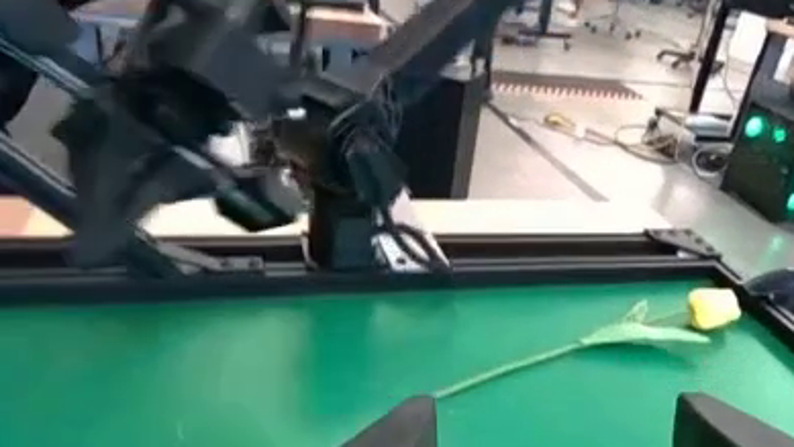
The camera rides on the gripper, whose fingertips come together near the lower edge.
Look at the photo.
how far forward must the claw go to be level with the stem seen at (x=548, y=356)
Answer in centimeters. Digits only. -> 37.0
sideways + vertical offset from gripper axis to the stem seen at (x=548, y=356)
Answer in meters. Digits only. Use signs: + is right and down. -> +0.038, +0.150
